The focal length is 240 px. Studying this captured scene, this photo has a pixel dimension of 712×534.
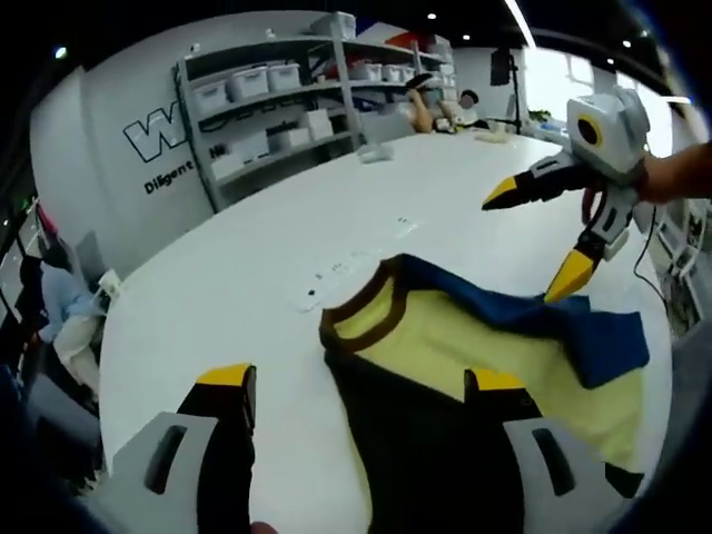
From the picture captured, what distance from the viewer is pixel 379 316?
268 mm

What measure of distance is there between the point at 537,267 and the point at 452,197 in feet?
0.90

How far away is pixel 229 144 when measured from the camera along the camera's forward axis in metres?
1.62

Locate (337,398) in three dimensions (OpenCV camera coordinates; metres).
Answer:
(-0.022, 0.126, 0.200)

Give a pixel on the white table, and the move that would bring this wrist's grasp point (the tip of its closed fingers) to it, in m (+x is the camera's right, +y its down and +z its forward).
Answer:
(267, 256), offset (-0.171, -0.069, 0.292)

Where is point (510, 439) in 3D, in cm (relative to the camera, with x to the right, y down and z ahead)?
(4.8, 5.5, 4.8)

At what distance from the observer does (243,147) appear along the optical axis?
1.70 metres

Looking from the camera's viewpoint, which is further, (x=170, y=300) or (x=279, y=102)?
(x=279, y=102)

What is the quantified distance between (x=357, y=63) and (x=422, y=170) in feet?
8.36

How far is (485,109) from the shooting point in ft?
11.48

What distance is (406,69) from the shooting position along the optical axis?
7.628 ft

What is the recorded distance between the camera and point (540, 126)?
2083mm

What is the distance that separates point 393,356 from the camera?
22.6 centimetres

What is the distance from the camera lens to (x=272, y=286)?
1.139ft

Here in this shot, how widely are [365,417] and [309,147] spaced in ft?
7.24

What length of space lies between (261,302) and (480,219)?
0.41 metres

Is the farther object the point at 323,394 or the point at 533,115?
the point at 533,115

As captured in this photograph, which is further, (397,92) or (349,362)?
(397,92)
